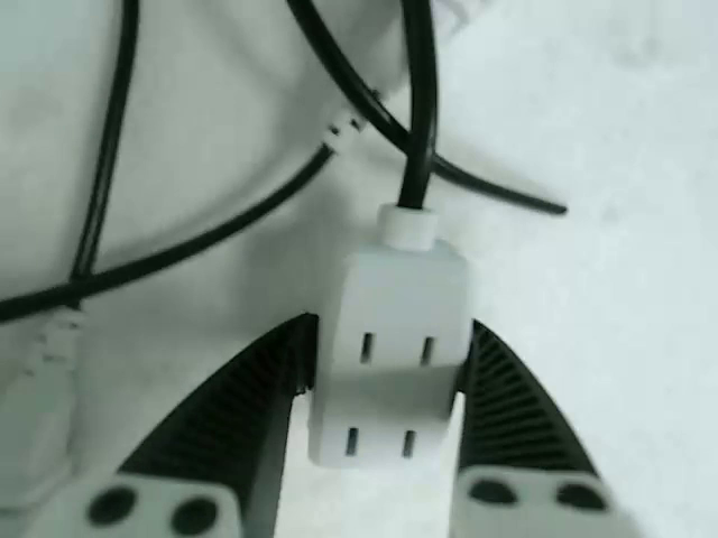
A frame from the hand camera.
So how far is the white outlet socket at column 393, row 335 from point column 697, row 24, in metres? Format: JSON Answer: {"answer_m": 0.131}
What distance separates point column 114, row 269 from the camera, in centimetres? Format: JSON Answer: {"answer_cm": 12.3}
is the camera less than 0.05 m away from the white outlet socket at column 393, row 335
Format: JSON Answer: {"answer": false}
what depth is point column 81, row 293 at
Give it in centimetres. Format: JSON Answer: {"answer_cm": 12.2}
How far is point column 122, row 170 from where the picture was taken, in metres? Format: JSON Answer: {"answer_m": 0.129}
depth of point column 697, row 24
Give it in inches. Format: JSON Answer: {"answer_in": 5.8}
